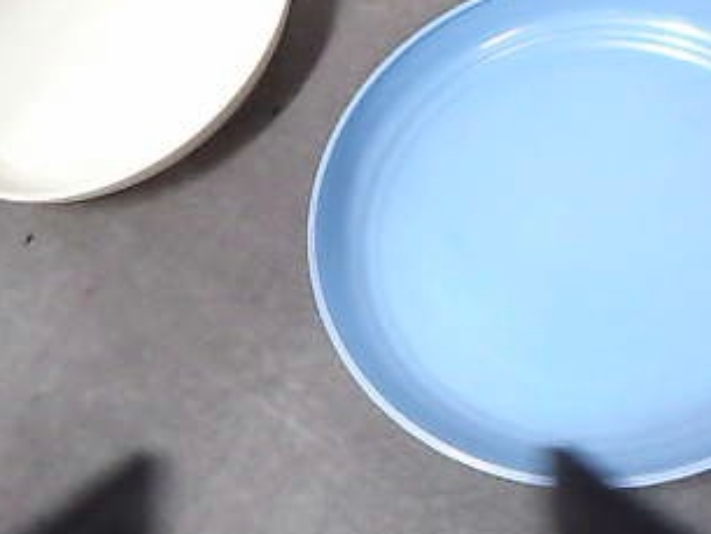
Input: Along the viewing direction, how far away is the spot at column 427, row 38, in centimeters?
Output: 41.0
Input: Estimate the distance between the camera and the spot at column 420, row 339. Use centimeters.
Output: 38.2
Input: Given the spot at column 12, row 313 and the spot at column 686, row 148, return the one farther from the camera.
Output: spot at column 12, row 313
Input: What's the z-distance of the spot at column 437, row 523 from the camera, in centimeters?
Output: 36.4
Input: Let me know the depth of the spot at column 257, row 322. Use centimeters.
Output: 41.2
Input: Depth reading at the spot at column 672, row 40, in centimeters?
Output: 39.5
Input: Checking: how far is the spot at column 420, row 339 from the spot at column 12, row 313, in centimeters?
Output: 18.1
